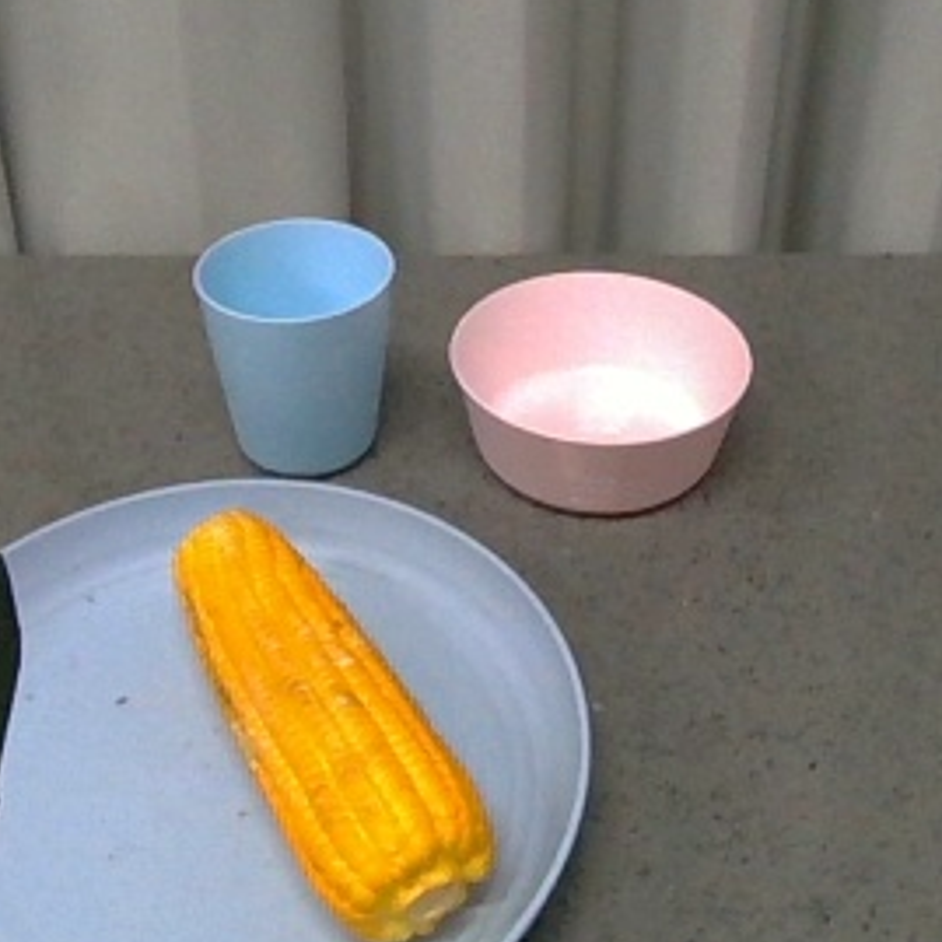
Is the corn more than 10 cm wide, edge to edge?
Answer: No.
